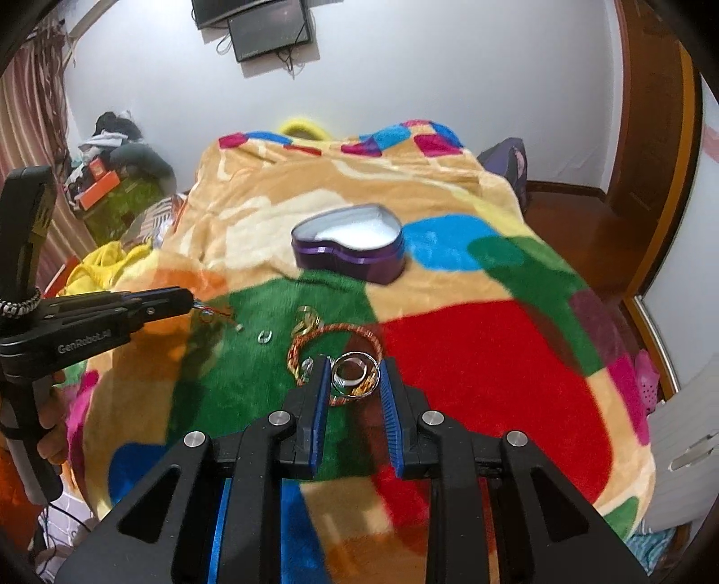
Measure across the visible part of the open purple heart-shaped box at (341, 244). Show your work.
Physical span ~ 9.7 cm
Endpoints: (291, 244), (404, 244)
Span in pixels = 404 - 291 = 113 px
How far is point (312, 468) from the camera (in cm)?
6.4
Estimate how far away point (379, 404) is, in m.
0.147
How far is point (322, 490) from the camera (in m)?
0.113
